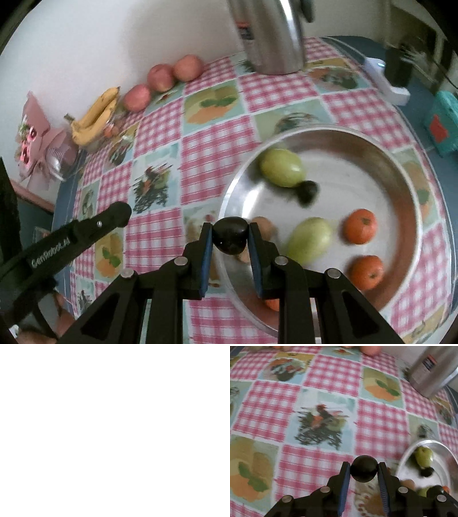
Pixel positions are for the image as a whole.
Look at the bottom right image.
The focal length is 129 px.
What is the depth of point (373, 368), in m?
0.336
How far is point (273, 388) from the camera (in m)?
0.212
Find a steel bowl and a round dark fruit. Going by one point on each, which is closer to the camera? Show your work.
Steel bowl: pixel (457, 468), depth ≈ 26.5 cm
Round dark fruit: pixel (364, 468), depth ≈ 11.4 cm
Compare the depths: 11.4 < 26.5
Closer: round dark fruit
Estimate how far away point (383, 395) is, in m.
0.301
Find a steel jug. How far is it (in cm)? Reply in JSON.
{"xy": [443, 363], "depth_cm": 26.9}
